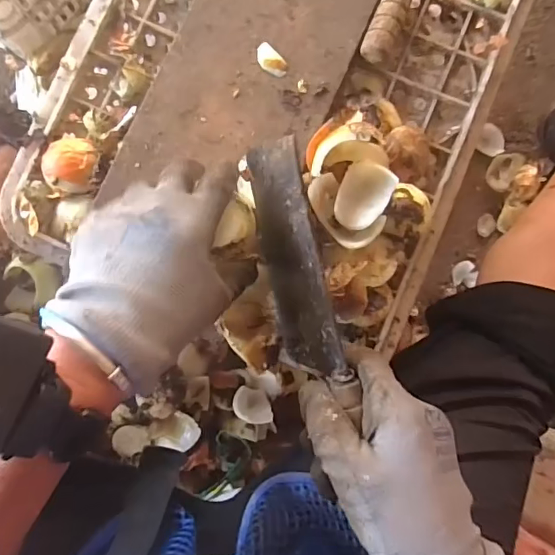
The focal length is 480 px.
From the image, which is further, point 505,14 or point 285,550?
point 505,14

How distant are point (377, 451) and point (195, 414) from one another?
0.371m

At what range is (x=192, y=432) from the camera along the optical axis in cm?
58.1

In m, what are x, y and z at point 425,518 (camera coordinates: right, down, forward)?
(0.072, 0.118, 0.256)

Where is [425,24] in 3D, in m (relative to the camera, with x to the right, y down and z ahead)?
(0.127, -0.218, 0.410)

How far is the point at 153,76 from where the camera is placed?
372 millimetres

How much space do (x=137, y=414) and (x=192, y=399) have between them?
6.7 cm

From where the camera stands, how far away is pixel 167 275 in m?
0.274

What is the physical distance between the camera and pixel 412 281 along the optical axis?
40.2 centimetres

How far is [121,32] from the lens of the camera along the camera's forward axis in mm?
381

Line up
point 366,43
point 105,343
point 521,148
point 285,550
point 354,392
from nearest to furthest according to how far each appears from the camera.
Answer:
point 105,343, point 354,392, point 285,550, point 366,43, point 521,148

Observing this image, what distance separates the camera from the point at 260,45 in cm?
37.4

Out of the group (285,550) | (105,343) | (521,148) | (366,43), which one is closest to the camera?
(105,343)

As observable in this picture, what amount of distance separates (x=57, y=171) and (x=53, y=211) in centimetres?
3.2

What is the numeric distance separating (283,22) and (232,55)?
0.049 meters

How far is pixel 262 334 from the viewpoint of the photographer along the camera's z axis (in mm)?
365

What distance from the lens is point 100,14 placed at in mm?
379

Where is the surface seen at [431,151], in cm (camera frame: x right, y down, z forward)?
(12.3, -10.2, 39.1)

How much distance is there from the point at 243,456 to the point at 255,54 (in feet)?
1.512

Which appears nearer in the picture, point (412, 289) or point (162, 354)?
point (162, 354)

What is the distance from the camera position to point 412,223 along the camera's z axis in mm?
386

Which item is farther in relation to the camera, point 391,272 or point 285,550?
point 391,272

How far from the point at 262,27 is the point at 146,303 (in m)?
0.250
